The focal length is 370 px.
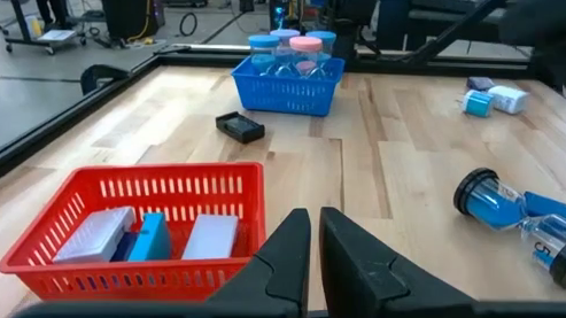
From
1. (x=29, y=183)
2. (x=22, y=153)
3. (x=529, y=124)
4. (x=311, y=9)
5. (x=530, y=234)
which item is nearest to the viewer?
(x=530, y=234)

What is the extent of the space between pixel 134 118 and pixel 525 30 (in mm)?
460

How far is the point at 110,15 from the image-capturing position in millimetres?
3823

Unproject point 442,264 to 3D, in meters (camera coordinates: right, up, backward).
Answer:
(0.123, -0.082, -0.287)

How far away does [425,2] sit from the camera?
3.040 ft

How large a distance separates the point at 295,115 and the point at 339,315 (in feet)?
1.507

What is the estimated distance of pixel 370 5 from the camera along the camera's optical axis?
0.642 metres

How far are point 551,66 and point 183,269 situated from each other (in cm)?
31.6

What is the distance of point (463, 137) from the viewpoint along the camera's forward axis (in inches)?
18.77

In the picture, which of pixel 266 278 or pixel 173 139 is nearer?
pixel 266 278

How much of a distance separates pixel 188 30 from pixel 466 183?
4563 mm

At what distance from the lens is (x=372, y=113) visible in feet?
1.778

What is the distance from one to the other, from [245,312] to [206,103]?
552 millimetres

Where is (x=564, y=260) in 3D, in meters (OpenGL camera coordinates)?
(0.191, -0.069, -0.251)

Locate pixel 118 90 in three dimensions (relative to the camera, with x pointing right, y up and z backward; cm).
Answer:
(-26.9, 11.3, -60.4)

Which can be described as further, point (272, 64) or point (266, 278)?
point (272, 64)

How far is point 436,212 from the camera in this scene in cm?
34.3

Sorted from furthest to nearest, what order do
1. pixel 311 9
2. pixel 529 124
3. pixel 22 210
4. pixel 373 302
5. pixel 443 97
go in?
pixel 311 9 → pixel 443 97 → pixel 529 124 → pixel 22 210 → pixel 373 302

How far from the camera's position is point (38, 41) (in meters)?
3.716

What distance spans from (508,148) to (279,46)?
0.319 m

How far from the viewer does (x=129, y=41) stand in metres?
4.021

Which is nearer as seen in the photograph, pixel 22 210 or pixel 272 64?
pixel 22 210

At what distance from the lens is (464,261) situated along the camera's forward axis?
0.951ft
